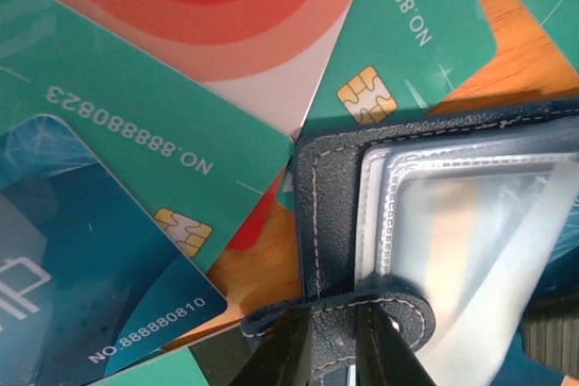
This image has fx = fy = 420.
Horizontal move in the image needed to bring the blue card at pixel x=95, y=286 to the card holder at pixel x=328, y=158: right.
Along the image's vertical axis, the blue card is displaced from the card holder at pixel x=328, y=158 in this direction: down.
